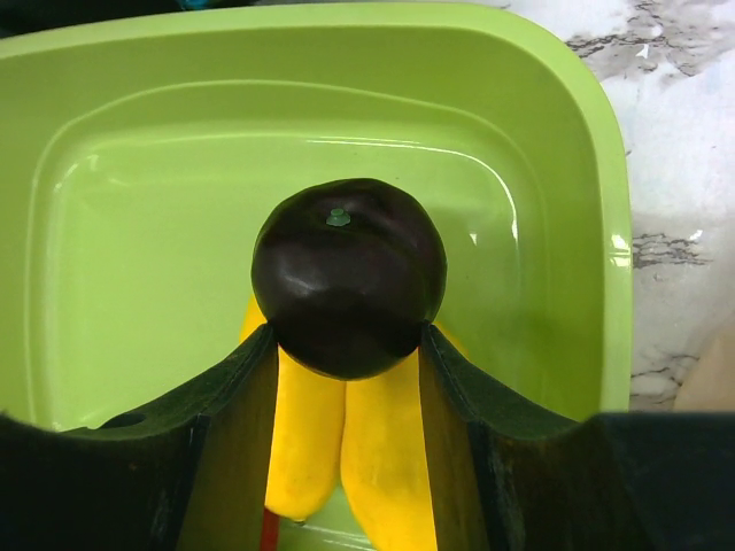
Q1. farther from camera: point (x=267, y=202) or point (x=640, y=348)?
A1. point (x=267, y=202)

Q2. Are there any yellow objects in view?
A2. Yes, there are

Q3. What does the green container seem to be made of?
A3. Shiny plastic

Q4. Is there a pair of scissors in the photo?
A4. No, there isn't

Q5. Need depth of the dark purple fruit at (x=348, y=276) from the camera. I need it in meters.
A5. 0.123

